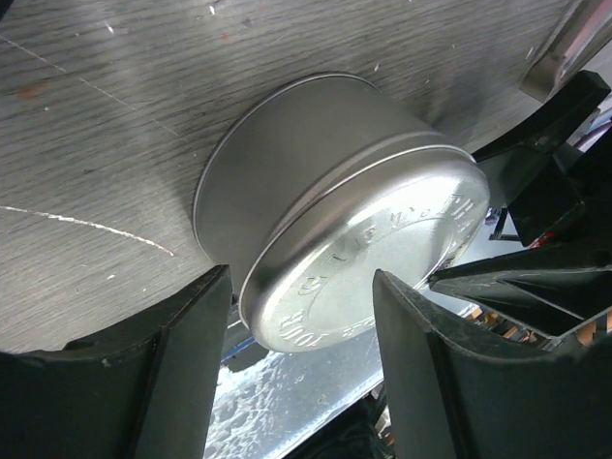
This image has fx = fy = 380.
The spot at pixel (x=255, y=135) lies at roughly 16.3 cm from the camera.
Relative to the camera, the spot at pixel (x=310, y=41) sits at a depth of 16.2 cm.
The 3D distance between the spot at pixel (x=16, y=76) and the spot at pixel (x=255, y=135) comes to 8.2 cm.
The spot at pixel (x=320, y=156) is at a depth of 14.6 cm.
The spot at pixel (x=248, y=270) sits 15.3 cm from the camera.
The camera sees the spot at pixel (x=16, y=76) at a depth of 11.1 cm.
